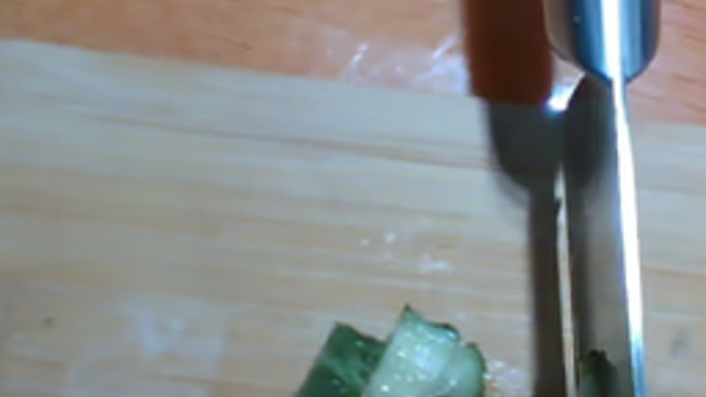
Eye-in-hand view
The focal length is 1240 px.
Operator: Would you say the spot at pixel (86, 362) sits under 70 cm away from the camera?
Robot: yes
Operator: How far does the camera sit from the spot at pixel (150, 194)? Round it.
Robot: 29 cm
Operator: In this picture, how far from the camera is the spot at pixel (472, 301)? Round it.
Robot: 29 cm
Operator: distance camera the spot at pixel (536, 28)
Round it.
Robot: 31 cm
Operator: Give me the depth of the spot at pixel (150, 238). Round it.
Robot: 29 cm
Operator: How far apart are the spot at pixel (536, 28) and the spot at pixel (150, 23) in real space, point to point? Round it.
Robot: 10 cm
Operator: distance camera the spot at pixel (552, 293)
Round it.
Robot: 29 cm
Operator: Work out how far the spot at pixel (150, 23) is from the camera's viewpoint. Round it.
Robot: 31 cm
